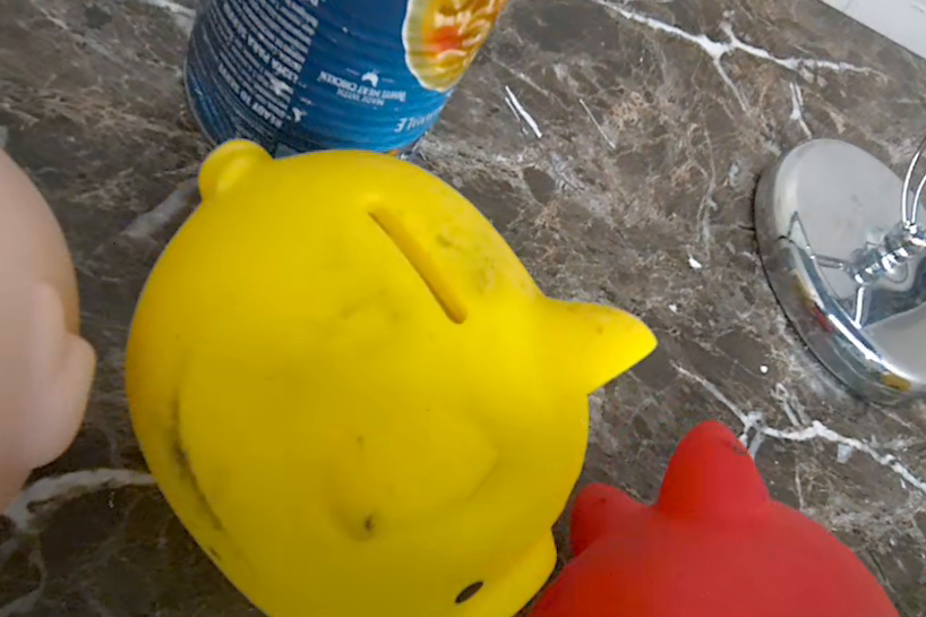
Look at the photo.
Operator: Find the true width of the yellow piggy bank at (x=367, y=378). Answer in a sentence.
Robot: It's about 9.7cm across.
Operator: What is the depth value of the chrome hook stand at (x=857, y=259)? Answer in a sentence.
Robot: It's 39.4cm away.
